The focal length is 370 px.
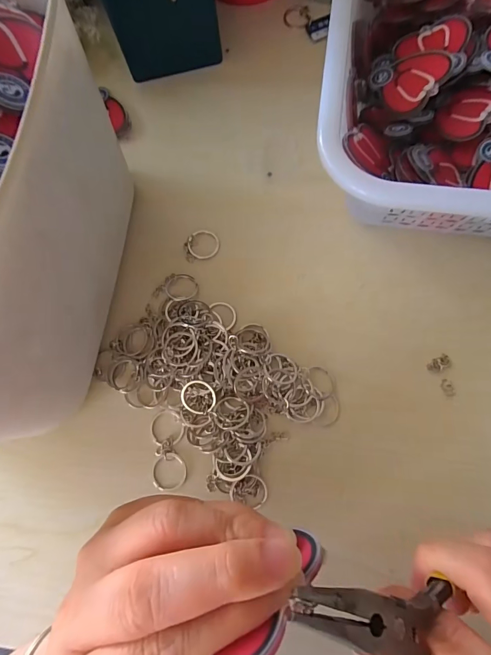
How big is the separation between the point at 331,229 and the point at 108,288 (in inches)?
6.82

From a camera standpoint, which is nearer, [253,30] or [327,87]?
[327,87]

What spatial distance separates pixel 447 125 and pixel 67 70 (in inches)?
10.32

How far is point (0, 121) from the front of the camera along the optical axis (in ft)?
0.494

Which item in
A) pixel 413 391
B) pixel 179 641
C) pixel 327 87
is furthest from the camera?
pixel 413 391

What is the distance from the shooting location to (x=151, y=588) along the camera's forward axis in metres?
0.101

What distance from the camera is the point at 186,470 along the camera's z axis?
0.251m

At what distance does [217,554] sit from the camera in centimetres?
10.6

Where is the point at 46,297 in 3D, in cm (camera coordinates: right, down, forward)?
(-9.7, -1.5, 17.9)

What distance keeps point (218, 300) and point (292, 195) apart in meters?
0.106

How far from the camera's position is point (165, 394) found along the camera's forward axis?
0.261 meters

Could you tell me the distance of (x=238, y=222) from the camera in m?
0.298

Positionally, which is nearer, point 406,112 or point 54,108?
point 54,108

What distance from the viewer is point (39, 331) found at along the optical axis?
0.591 ft

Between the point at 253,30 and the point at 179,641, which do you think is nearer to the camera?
the point at 179,641

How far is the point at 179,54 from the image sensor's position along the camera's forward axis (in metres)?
0.316

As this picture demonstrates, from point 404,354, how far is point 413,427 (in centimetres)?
5.0

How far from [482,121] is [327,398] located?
0.233m

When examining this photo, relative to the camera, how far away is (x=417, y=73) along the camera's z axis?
270 mm

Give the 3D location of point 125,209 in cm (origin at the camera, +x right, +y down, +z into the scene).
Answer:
(-9.3, -9.1, 28.4)

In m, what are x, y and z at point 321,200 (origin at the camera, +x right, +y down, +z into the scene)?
(0.060, -0.101, 0.292)

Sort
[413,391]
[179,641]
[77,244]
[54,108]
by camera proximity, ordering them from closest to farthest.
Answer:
[179,641] < [54,108] < [77,244] < [413,391]

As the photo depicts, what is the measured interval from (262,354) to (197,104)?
240 millimetres
